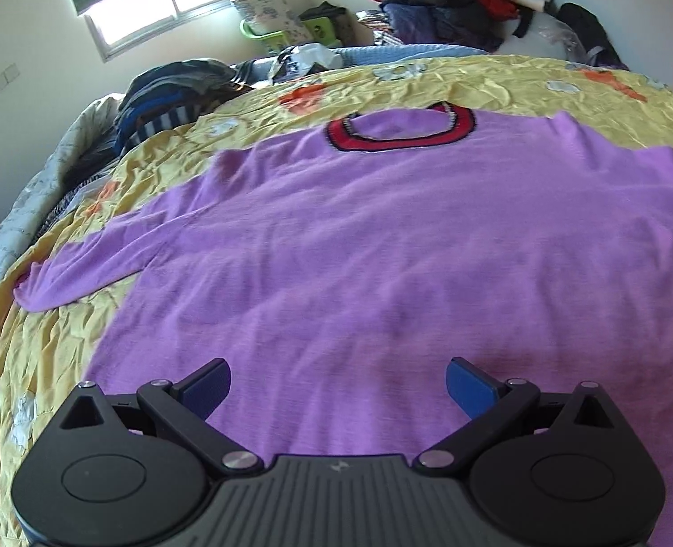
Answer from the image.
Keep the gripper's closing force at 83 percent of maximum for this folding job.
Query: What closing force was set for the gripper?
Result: 83 percent of maximum
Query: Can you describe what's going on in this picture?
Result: A long-sleeved garment is spread out flat on a bed, with a two-fingered gripper in the foreground. Piles of clothes and other fabric sit around the far edges of the bed. A window lets in daylight at the upper left.
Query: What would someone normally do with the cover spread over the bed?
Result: It is used to cover a bed, keeping it neat or adding warmth.
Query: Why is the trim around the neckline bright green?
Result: It isn't green; it's red with dark edging.
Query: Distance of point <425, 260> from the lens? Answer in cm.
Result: 21.1
